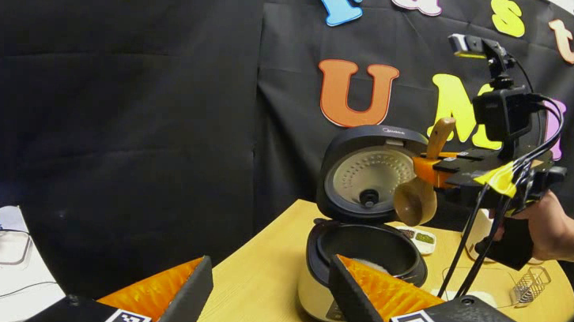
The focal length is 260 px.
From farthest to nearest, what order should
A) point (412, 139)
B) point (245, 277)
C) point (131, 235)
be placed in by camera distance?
point (131, 235) → point (245, 277) → point (412, 139)

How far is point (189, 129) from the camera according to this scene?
815mm

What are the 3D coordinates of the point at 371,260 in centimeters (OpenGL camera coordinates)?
(19.5, -25.8, -51.4)

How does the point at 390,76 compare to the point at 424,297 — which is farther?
the point at 390,76

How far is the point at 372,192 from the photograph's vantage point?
1.568ft

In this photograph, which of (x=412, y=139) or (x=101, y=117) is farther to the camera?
(x=101, y=117)

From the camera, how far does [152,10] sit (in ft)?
1.835

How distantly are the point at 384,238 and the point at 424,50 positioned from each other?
0.820 metres

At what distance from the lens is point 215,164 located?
3.096 ft

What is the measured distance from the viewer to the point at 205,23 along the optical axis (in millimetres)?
731

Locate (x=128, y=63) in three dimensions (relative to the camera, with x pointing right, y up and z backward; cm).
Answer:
(-45.9, 31.8, -57.4)

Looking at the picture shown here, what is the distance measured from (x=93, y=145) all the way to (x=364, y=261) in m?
0.788

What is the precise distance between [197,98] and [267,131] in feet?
1.182

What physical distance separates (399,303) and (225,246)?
43.77 inches

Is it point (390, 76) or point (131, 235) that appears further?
point (390, 76)

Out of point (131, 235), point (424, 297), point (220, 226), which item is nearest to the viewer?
point (424, 297)

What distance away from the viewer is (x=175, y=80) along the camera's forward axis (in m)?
0.721

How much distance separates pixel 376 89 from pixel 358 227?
64.0 centimetres

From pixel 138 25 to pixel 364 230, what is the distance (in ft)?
2.860

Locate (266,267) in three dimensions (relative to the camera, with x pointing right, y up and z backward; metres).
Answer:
(-0.047, -0.292, -0.558)

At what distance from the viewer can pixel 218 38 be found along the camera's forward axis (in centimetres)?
79.2

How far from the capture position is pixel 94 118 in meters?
0.545

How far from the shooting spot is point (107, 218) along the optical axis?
25.06 inches
